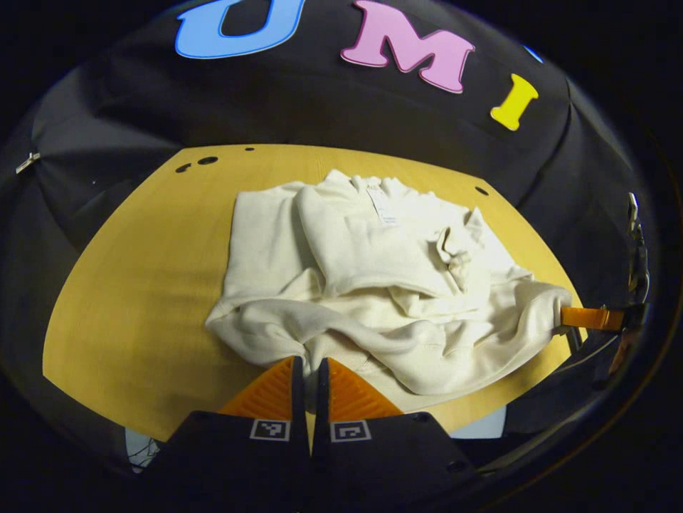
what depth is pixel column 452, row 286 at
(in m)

Pixel column 452, row 286 sits about 0.270 m away.

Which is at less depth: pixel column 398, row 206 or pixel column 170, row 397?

Pixel column 170, row 397 is closer to the camera.

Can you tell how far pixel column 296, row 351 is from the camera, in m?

It's about 0.132 m away.

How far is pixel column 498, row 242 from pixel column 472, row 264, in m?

Roughly 0.179 m.

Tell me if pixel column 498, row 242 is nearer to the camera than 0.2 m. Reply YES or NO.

NO

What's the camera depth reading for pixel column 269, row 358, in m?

About 0.126 m.

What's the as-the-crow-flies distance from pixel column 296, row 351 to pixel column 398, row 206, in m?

Looks like 0.369 m.

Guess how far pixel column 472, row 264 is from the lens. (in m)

The camera is 0.303 m from pixel column 472, row 264.

